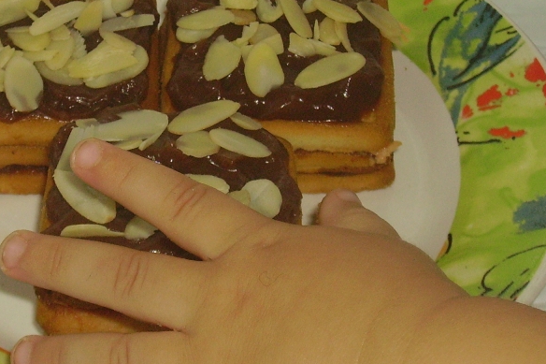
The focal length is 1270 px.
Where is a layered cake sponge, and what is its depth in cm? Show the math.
Pixel: (175, 149)
Edges: (35, 290), (263, 129)
Size in the image = sqrt((263 - 35)^2 + (290 - 129)^2) = 279 px
Physical size ≈ 6.9 cm
Depth = focal length * physical size / size in the image = 1270 * 6.9 / 279 = 31.4 cm
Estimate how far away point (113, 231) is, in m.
0.30
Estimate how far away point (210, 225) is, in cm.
27.6
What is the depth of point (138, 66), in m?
0.34
